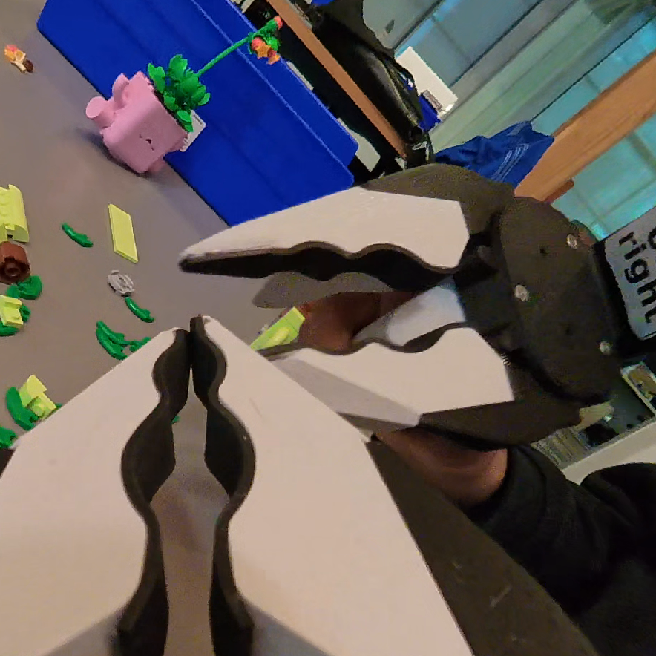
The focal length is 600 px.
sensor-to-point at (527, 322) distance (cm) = 21
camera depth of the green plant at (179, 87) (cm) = 42
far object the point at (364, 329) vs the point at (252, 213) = point at (252, 213)
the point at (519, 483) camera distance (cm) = 33
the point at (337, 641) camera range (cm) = 7
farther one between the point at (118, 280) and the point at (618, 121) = point at (618, 121)
